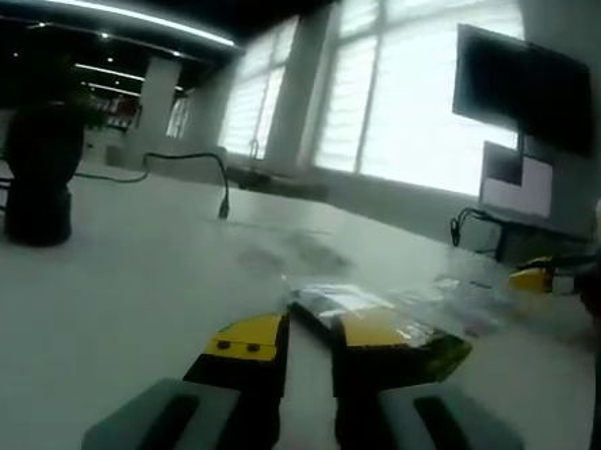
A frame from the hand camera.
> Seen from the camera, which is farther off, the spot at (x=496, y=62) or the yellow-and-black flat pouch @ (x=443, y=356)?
the spot at (x=496, y=62)
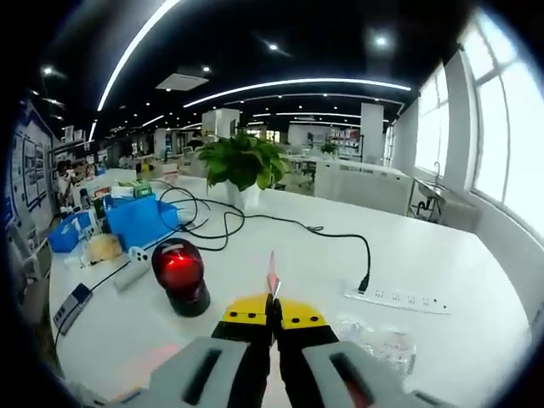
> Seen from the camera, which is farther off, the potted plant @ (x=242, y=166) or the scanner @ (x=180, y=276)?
the potted plant
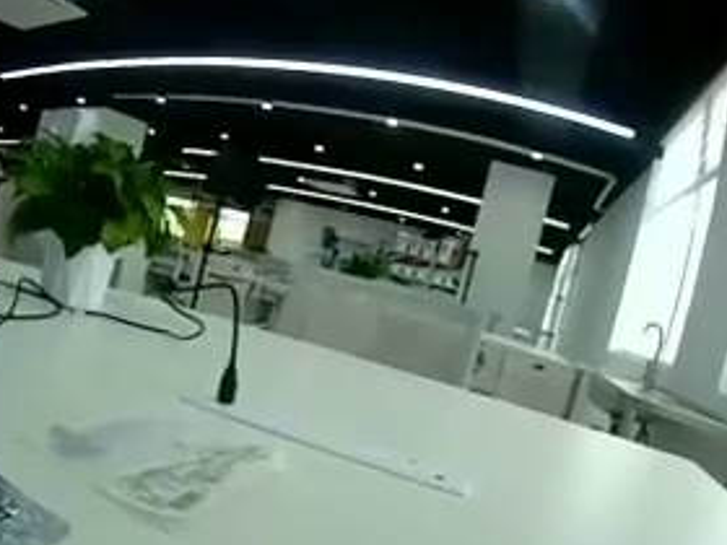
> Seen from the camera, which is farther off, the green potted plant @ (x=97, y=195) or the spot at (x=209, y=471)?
the green potted plant @ (x=97, y=195)
